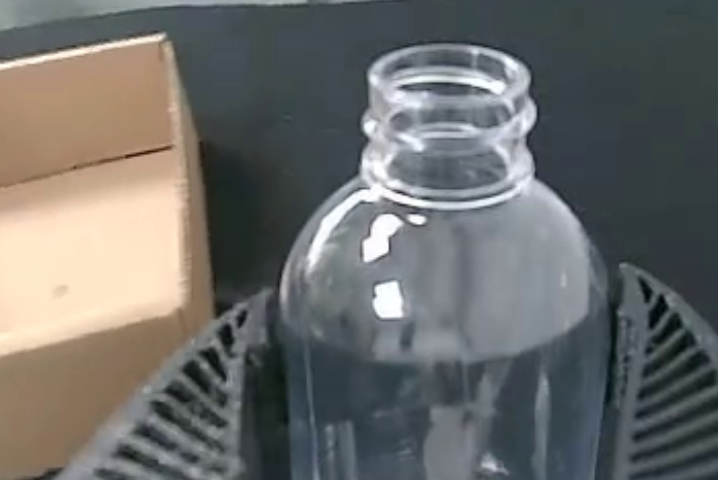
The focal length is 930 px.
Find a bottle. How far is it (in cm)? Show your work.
Pixel: (443, 320)
Edges: (286, 355), (607, 355)
Apparent span = 607 - 286 = 321 px
Actual span ~ 4.1 cm
Distance = focal length * actual span / apparent span = 930 * 4.1 / 321 = 11.9 cm
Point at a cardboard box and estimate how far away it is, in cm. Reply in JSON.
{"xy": [46, 279], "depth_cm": 32.9}
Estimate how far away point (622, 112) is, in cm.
36.5
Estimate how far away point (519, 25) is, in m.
0.420
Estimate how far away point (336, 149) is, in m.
0.366
